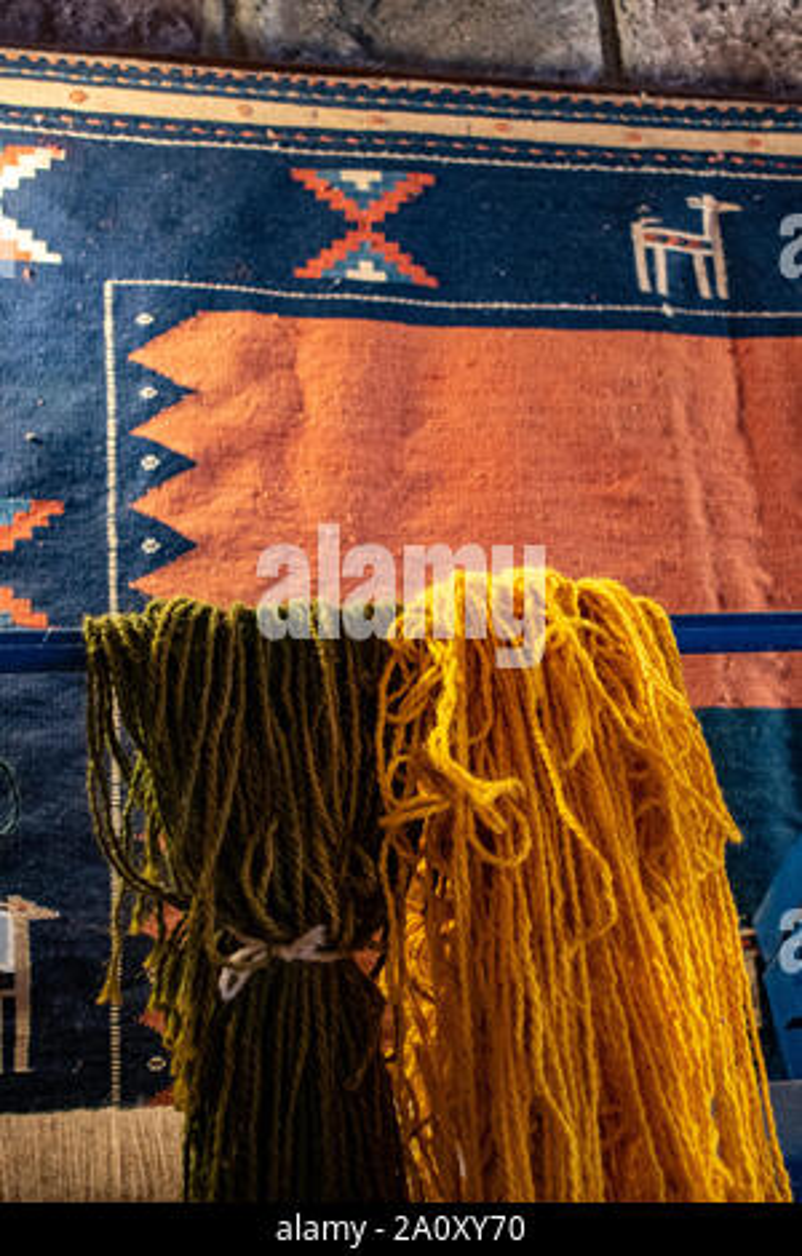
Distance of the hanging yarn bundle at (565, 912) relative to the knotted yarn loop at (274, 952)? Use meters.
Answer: 0.27 m
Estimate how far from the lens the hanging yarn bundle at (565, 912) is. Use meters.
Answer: 1.61 m
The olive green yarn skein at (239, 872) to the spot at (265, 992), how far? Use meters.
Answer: 0.11 m
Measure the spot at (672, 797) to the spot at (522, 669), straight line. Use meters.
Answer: 0.18 m
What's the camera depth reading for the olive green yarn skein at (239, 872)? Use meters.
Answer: 1.60 m
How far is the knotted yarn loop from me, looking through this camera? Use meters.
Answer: 1.60 m
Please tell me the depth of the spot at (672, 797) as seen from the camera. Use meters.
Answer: 1.64 m
